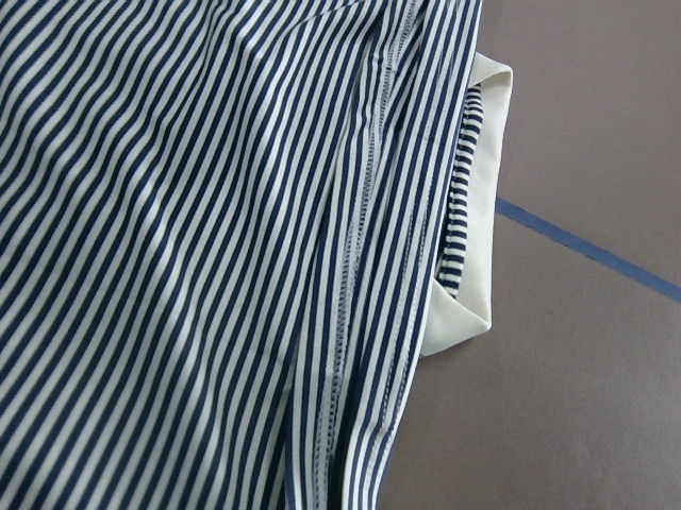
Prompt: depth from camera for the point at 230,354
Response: 8.0 inches

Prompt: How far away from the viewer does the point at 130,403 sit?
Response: 7.4 inches

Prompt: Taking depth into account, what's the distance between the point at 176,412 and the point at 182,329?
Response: 1.3 inches

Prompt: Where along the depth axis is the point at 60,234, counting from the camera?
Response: 7.9 inches

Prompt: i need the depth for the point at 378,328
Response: 8.4 inches

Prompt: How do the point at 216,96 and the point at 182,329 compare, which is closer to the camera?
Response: the point at 182,329

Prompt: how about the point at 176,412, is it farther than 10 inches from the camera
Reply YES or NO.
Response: NO

